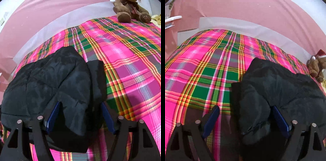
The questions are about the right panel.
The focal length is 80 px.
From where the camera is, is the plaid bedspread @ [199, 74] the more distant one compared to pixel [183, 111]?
Yes.
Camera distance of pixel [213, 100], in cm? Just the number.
15.1
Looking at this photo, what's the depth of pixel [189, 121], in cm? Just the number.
9.8
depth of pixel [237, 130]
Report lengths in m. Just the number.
0.122
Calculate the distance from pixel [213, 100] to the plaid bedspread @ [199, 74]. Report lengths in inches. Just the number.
3.6
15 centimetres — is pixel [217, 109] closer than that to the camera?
Yes.
